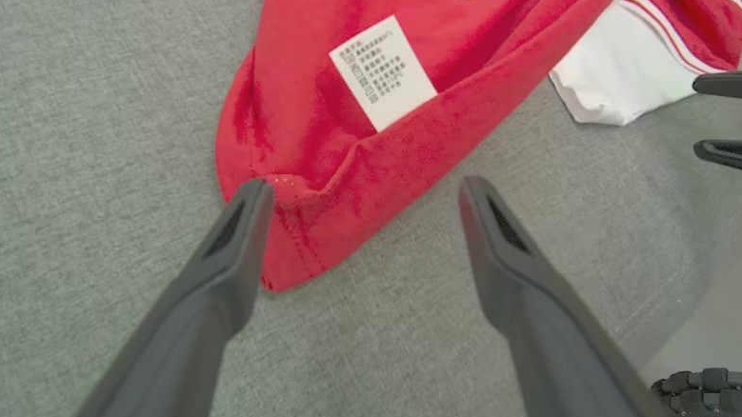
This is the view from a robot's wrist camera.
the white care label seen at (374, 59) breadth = 2.5 cm
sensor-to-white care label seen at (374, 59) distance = 15.7 cm
